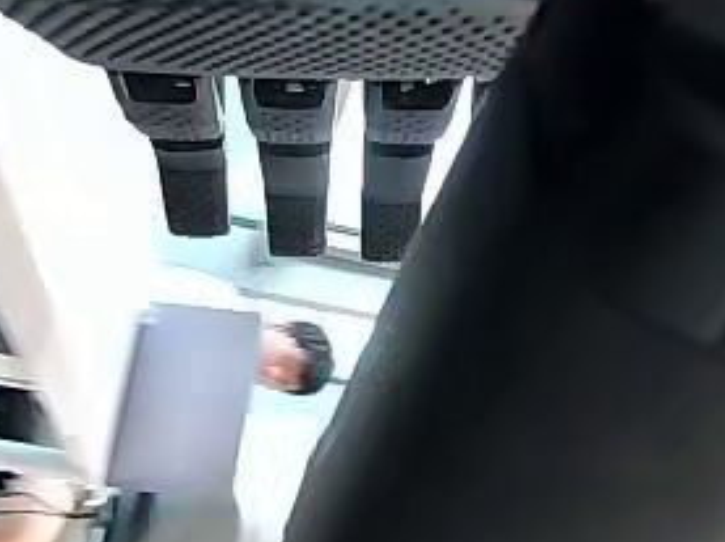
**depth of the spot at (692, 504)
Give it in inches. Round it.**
Around 2 inches.

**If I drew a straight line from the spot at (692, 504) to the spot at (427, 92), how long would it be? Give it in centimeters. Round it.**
Straight line: 8 centimeters.

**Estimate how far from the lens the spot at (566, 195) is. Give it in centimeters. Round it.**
Around 5 centimeters.

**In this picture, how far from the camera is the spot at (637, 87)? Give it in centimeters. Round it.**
5 centimeters.

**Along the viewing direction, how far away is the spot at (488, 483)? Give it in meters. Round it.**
The camera is 0.05 meters from the spot at (488, 483).

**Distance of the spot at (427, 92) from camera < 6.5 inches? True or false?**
True

